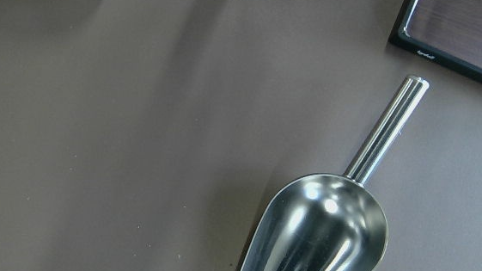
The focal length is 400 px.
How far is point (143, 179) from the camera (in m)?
0.350
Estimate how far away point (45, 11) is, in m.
0.358
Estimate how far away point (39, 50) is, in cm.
35.5
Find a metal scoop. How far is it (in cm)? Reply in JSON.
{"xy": [319, 242], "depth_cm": 33.2}
